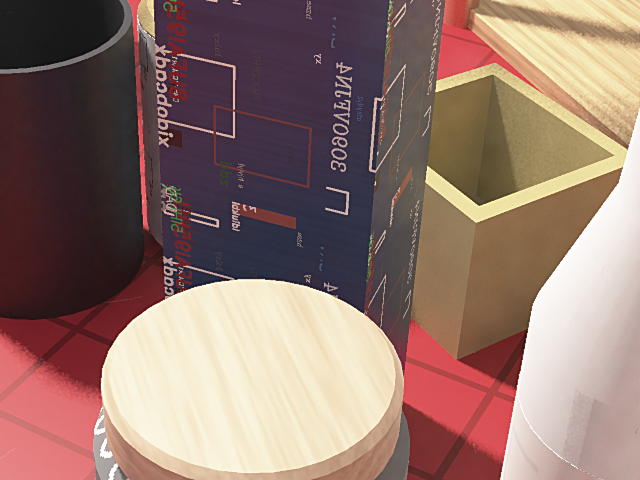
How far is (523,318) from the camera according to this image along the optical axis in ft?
1.694

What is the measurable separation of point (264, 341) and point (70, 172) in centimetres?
22.1

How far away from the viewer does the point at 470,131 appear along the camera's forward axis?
0.567 metres

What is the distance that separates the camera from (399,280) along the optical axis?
0.424m

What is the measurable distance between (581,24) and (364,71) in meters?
0.417

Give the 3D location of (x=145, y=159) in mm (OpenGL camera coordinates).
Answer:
(-74, 34, -537)

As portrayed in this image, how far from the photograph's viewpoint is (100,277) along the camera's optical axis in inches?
20.31

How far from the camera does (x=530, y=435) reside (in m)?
0.314

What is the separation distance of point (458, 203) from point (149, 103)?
0.133 metres

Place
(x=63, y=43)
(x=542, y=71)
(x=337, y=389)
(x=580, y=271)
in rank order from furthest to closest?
(x=542, y=71)
(x=63, y=43)
(x=580, y=271)
(x=337, y=389)

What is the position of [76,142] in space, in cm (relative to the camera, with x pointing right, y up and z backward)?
(-9.1, 3.6, -47.3)

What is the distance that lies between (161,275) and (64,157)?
8.6 centimetres

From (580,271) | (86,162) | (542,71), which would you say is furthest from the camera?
(542,71)

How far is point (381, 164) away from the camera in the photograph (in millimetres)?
359

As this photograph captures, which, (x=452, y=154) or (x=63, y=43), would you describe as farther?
(x=452, y=154)

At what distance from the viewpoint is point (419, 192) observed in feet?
1.377

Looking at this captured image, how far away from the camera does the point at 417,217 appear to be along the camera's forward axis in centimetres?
42.7

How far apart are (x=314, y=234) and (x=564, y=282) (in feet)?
0.320

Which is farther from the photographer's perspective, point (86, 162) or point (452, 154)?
point (452, 154)

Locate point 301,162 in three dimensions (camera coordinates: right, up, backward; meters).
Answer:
(-0.005, 0.022, -0.362)

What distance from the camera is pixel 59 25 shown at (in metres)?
0.527

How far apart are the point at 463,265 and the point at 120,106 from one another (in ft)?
0.473
